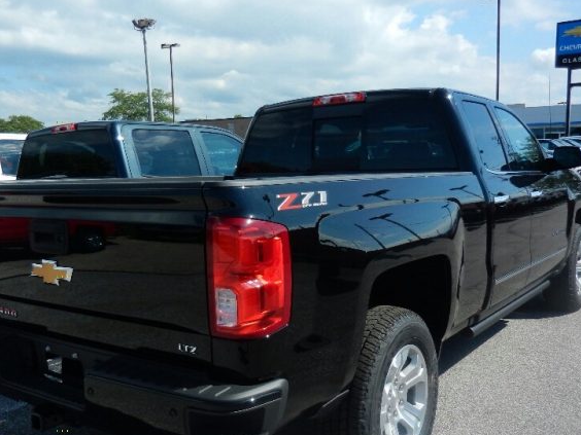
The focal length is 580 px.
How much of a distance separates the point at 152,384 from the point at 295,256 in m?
0.70

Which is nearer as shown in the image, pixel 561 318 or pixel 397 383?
pixel 397 383

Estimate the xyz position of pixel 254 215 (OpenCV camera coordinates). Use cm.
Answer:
(-13, -1, 206)

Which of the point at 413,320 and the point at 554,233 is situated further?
the point at 554,233

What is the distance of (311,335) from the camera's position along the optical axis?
7.41 ft

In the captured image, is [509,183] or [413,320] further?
[509,183]

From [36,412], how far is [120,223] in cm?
97

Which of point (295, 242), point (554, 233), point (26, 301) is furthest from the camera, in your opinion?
point (554, 233)

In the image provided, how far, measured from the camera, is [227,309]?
205 cm

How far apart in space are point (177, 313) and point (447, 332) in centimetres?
180

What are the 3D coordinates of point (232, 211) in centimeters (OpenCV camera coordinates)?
(-20, -2, 203)

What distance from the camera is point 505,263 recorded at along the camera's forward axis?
4.06 m

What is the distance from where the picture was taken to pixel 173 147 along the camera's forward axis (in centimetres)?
676

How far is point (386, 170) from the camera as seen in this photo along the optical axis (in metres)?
3.93

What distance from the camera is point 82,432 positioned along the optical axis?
3447 mm

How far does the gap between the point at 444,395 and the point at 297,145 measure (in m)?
2.01

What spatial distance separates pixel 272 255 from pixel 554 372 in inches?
120

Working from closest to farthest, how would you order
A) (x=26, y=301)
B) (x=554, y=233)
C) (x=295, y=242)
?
(x=295, y=242)
(x=26, y=301)
(x=554, y=233)

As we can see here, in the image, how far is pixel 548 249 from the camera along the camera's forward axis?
4954mm

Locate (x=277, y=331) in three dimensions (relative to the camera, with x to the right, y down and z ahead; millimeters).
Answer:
(-48, 416, 2117)

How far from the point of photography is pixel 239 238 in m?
2.03

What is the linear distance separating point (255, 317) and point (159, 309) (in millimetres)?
411

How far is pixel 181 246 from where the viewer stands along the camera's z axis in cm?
212
